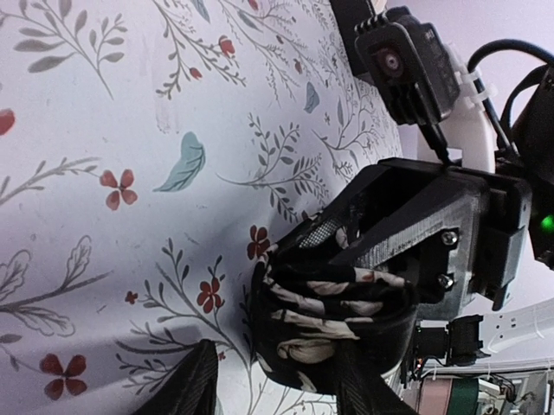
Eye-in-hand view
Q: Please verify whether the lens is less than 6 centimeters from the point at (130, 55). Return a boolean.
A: False
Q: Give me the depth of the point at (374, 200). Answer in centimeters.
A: 14.9 centimeters.
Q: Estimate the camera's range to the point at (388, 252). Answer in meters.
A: 0.102 meters.
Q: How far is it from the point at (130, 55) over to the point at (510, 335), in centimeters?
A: 54.8 centimeters.
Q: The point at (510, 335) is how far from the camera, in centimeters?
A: 32.7 centimeters.
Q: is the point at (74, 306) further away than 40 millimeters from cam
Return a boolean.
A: True
